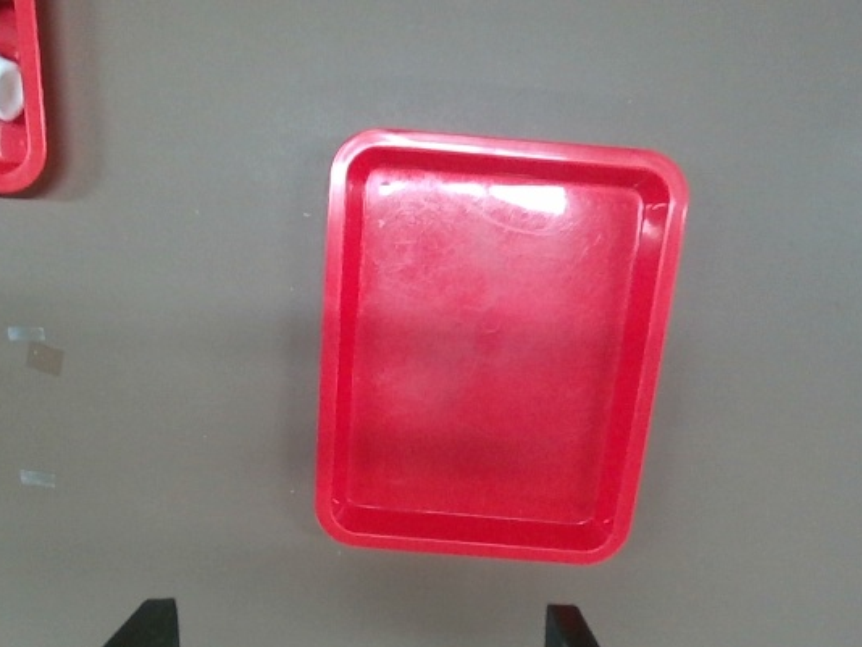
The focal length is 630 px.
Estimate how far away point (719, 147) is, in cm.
47.1
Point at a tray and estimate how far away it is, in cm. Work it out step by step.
Pixel: (499, 270)
Edges: (479, 554), (513, 141)
Apparent size = √((513 − 479)² + (554 − 141)²) = 414 px
Actual size ≈ 32.7 cm
Depth = focal length × actual size / apparent size = 630 × 32.7 / 414 = 49.8 cm
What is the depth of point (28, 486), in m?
0.555
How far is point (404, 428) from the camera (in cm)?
53.0
